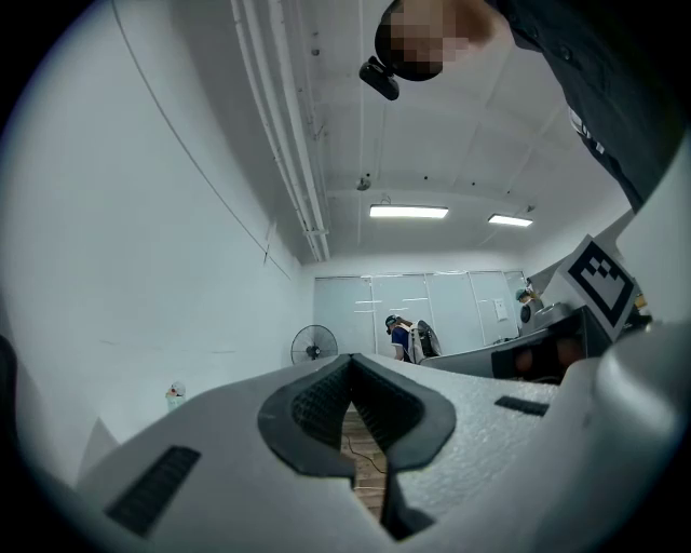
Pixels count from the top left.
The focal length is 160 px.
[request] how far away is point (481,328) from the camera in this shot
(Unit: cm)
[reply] 265
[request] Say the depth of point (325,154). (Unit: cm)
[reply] 233
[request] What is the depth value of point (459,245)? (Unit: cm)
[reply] 342
